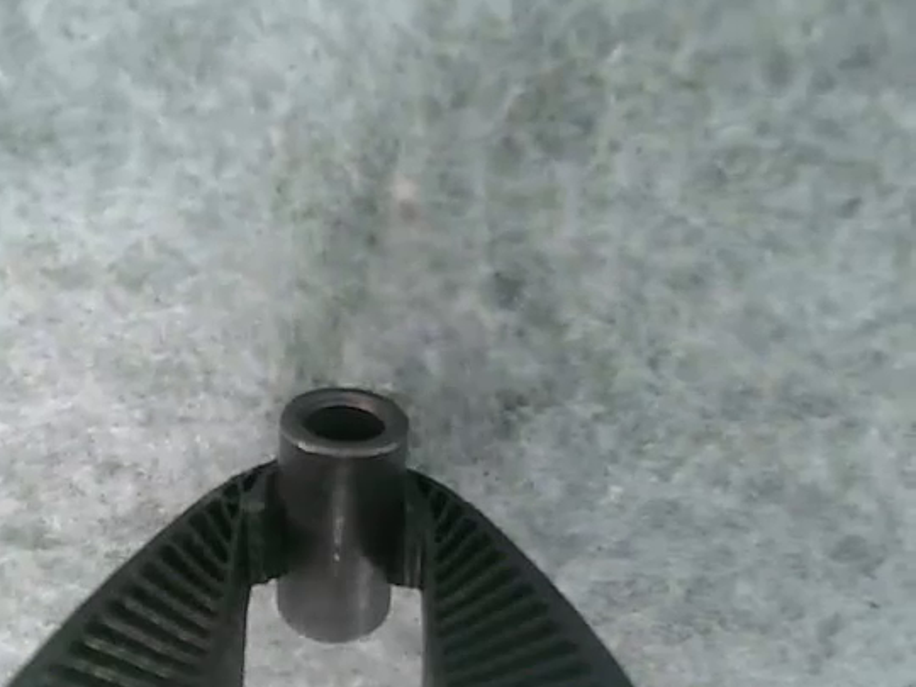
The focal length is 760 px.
(1) Edge to edge, how wide is the held sleeve? Use a full sentence.
Solution: The real-world width of the held sleeve is close to 1.8 cm.
(2) what is distance of the held sleeve to the camera
Use a full sentence.
Solution: The distance between the camera and the held sleeve comes out to 11.1 cm.
